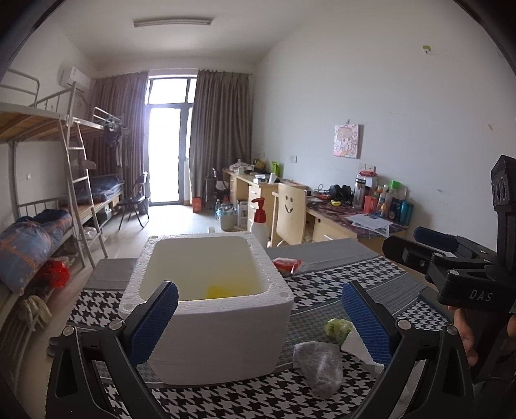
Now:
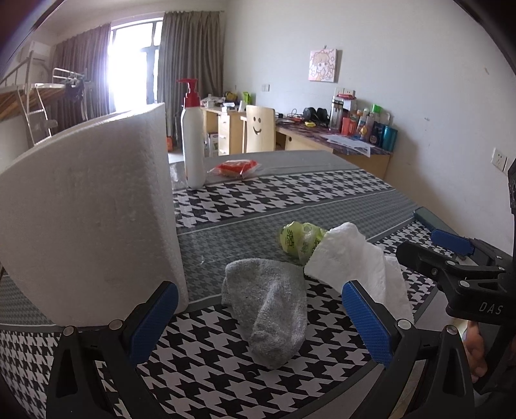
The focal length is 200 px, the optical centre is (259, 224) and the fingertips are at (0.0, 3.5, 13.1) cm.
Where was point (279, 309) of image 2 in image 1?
[328, 369]
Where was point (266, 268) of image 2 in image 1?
[319, 347]
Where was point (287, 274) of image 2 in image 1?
[331, 350]
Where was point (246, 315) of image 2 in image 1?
[310, 373]
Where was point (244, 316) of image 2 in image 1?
[309, 373]
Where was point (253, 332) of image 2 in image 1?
[318, 380]
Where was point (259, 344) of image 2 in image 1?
[321, 386]
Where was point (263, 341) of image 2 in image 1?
[323, 384]
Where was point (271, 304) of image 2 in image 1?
[324, 366]
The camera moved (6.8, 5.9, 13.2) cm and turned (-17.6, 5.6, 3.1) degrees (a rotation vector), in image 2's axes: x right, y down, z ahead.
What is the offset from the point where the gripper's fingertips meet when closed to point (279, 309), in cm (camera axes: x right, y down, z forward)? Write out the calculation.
In image 1: (328, 369)
Lens distortion: too large to triangulate
Depth ≈ 14.5 cm
Right of the camera ≈ 1.5 cm
Down from the camera ≈ 6.6 cm
From the fingertips = (right, down, depth) - fingertips = (1.5, 6.6, 14.5) - (0.0, 3.5, 13.1) = (1.5, 3.1, 1.4) cm
Between the fingers? no
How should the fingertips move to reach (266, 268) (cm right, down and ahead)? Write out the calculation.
In image 1: (319, 347)
Lens distortion: too large to triangulate
Depth ≈ 18.6 cm
Right of the camera = (x - centre x) · depth / focal length = (266 - 259) · 18.6 / 200 = 0.7 cm
Down from the camera = (y - centre y) · depth / focal length = (268 - 224) · 18.6 / 200 = 4.1 cm
From the fingertips = (right, down, depth) - fingertips = (0.7, 4.1, 18.6) - (0.0, 3.5, 13.1) = (0.7, 0.6, 5.5) cm
Between the fingers? no
